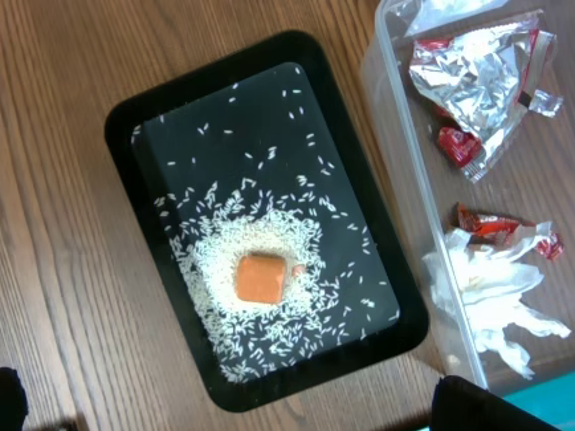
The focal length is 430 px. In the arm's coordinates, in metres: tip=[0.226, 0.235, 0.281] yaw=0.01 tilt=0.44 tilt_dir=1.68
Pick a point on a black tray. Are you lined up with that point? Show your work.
Black tray: pixel (290, 47)
Where the gripper would land: (241, 275)
Gap right in the image ≈ 0.039 m
Gap up in the image ≈ 0.195 m
Image right, in the arm's axes = (cos(yaw), sin(yaw)) = (cos(0.01), sin(0.01)) = (1.000, 0.010)
Image up, in the arm's axes = (-sin(yaw), cos(yaw)) = (-0.010, 1.000)
Move = gap right * image right + gap up * image up = 0.039 * (1.000, 0.010) + 0.195 * (-0.010, 1.000) = (0.037, 0.195) m
New position = tip + move = (0.226, 0.235) + (0.037, 0.195) = (0.263, 0.430) m
Length of the move = sqrt(0.037^2 + 0.195^2) = 0.198 m
Lined up (within 0.02 m)? 0.198 >= 0.02, so no
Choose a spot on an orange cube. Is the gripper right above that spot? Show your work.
Orange cube: pixel (261, 271)
Where the gripper would land: (241, 275)
Gap right in the image ≈ 0.016 m
Gap up in the image ≈ 0.004 m
Image right, in the arm's axes = (cos(yaw), sin(yaw)) = (cos(0.01), sin(0.01)) = (1.000, 0.010)
Image up, in the arm's axes = (-sin(yaw), cos(yaw)) = (-0.010, 1.000)
Move = gap right * image right + gap up * image up = 0.016 * (1.000, 0.010) + 0.004 * (-0.010, 1.000) = (0.016, 0.004) m
New position = tip + move = (0.226, 0.235) + (0.016, 0.004) = (0.242, 0.239) m
Length of the move = sqrt(0.016^2 + 0.004^2) = 0.016 m
Lined up (within 0.02 m)? 0.016 < 0.02, so yes
